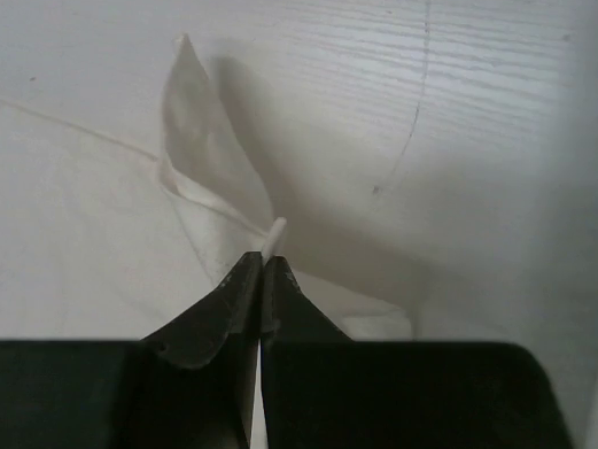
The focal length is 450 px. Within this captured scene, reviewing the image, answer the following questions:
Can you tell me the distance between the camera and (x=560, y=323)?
0.761ft

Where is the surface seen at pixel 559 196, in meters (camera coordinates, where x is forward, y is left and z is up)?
(0.222, -0.127, 0.013)

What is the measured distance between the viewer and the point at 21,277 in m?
0.362

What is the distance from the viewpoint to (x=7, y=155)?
0.344 m

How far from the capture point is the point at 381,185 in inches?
9.84

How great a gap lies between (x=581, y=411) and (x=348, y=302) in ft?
0.428

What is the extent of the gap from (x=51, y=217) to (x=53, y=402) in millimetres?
355

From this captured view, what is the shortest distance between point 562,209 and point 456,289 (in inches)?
2.59

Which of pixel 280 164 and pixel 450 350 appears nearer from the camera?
pixel 450 350

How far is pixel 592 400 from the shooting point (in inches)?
9.18

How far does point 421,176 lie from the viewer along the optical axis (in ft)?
0.794

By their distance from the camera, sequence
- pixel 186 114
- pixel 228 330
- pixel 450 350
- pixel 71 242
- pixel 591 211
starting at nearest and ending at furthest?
pixel 450 350, pixel 228 330, pixel 591 211, pixel 186 114, pixel 71 242

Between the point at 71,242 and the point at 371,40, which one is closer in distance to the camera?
the point at 371,40

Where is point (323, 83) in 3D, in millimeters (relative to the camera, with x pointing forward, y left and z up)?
(250, -13, 79)

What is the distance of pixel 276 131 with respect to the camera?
0.265m

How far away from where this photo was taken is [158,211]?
0.304 m

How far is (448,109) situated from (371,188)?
5.7cm

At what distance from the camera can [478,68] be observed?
0.223m

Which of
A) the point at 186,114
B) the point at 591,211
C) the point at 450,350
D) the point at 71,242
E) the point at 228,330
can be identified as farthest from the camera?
the point at 71,242

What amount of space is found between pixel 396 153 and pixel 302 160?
5.4 cm

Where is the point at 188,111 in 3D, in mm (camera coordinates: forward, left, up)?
(256, 64, 65)

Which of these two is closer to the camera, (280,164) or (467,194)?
(467,194)

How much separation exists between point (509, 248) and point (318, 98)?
0.424 ft
